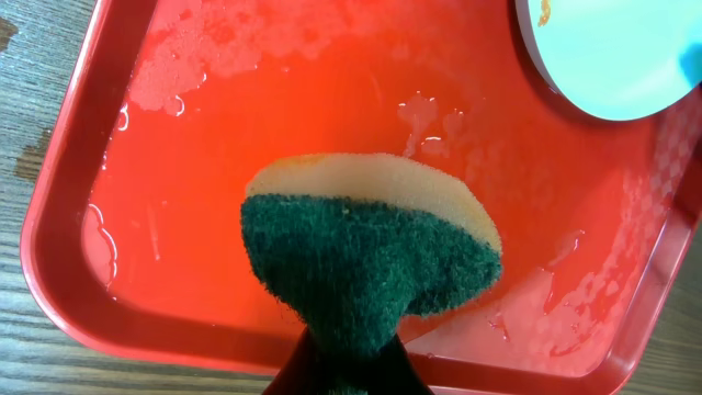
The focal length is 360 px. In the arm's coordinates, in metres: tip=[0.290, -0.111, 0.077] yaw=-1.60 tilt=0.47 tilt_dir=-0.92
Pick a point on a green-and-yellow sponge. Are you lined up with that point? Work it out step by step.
Green-and-yellow sponge: at (368, 247)
Where the gripper would land: (283, 238)
Error right in the picture ≈ -0.005 m, ignoring height (the point only appears right of the landing spot because of the viewpoint)
Error up in the picture ≈ 0.028 m, ignoring height (the point only appears below the landing spot because of the viewpoint)
Picture right, in the arm's axes = (cos(yaw), sin(yaw)) = (cos(-1.60), sin(-1.60)) = (-0.029, -1.000)
Picture up, in the arm's axes = (-sin(yaw), cos(yaw)) = (1.000, -0.029)
Move = error right × picture right + error up × picture up = -0.005 × (-0.029, -1.000) + 0.028 × (1.000, -0.029) = (0.028, 0.004) m
Goal = tip + move = (0.290, -0.111) + (0.028, 0.004) = (0.318, -0.107) m
Length of the move = √(0.028² + 0.004²) = 0.028 m
Lined up (within 0.02 m)? 0.028 ≥ 0.02, so no
